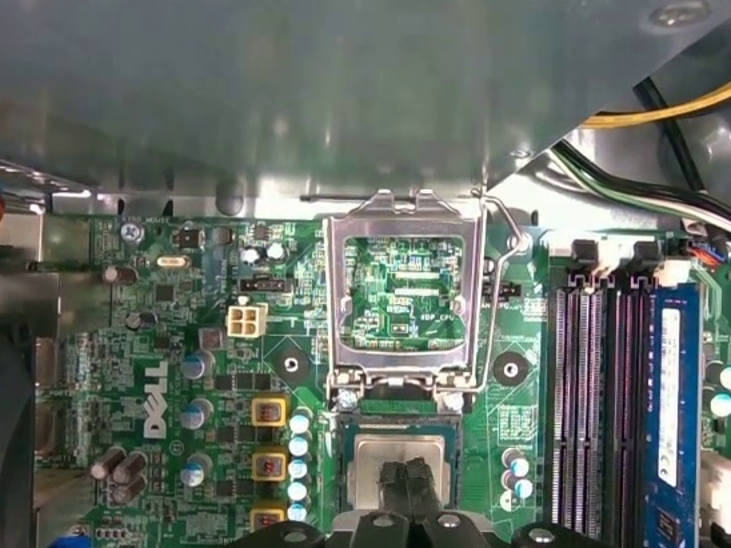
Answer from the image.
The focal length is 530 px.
please estimate depth for the cpu seen at 402,446
Report lengths in cm. Answer in a sentence.
Answer:
It's 17.3 centimeters away.
Looking at this photo, what's the depth of pixel 418,468, in cm? Tell me briefly.
Answer:
Depth: 16.6 centimeters.
Are the camera and pixel 512,227 less than 30 centimeters apart? Yes or no?
Answer:
yes
Tell me the distance from the viewpoint to pixel 0,466. Report lengths in cm. Answer in a sentence.
Answer:
It's 12.7 centimeters away.
For this image, is pixel 247,186 less than 11 centimeters away from the camera? Yes or no?
Answer:
no
Need depth of pixel 367,315 from the camera. Report lengths in cm. Answer in a sentence.
Answer:
I'd say 18.1 centimeters.
